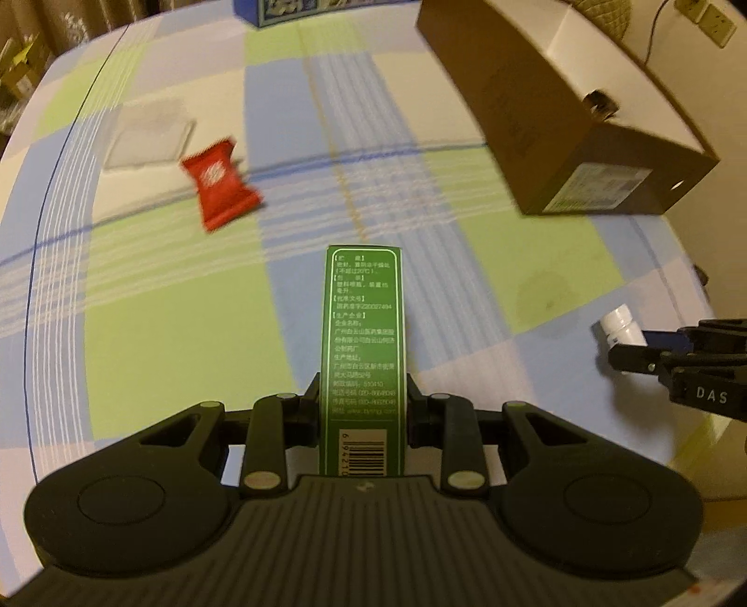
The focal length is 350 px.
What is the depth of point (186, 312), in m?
0.21
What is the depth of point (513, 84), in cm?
23.1
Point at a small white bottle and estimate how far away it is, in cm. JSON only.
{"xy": [618, 325], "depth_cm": 19.7}
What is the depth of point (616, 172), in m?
0.21
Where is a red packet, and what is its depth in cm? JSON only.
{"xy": [227, 199], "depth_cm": 22.9}
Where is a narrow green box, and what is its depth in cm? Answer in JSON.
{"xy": [364, 388], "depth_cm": 11.8}
